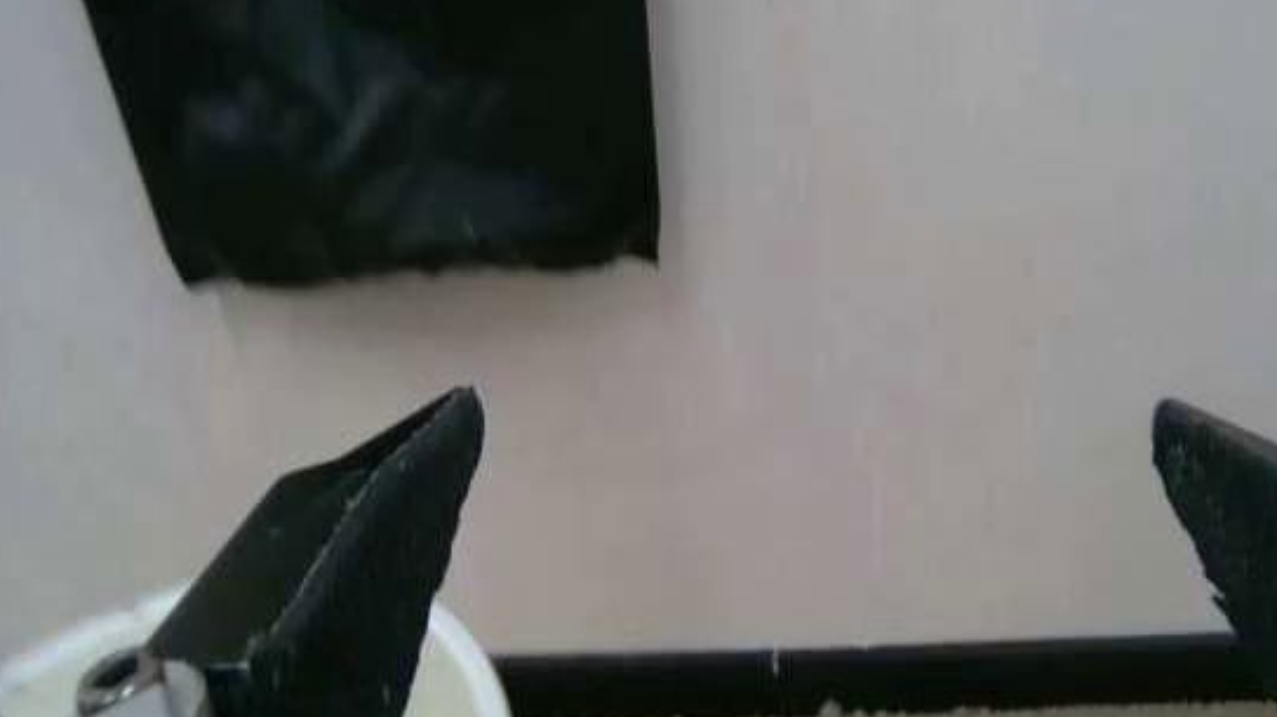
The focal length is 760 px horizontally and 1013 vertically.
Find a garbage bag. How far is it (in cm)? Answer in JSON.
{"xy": [372, 31], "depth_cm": 44.6}
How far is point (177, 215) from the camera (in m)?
0.492
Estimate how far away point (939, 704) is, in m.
0.636
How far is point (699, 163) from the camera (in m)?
0.508
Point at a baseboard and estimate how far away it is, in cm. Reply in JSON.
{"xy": [1193, 666], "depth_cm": 63.0}
